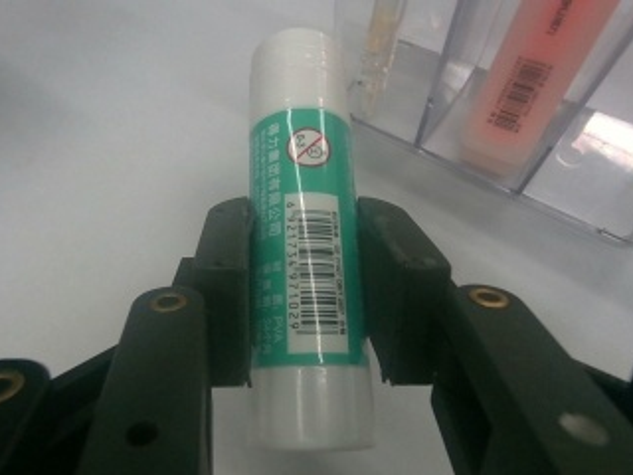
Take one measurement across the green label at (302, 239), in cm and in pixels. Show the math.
Actual span ≈ 5.8 cm
Edge pixels: (294, 109), (310, 364)
Span in the image = √((310 − 294)² + (364 − 109)²) = 256 px
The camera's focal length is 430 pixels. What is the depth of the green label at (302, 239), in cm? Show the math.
Distance = focal length × actual span / span in the image = 430 × 5.8 / 256 = 9.7 cm
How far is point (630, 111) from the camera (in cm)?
17.6
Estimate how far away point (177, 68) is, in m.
0.210
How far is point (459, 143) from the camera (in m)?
0.159
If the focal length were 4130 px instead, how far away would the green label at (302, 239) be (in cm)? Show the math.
Distance = focal length × actual span / span in the image = 4130 × 5.8 / 256 = 93.6 cm
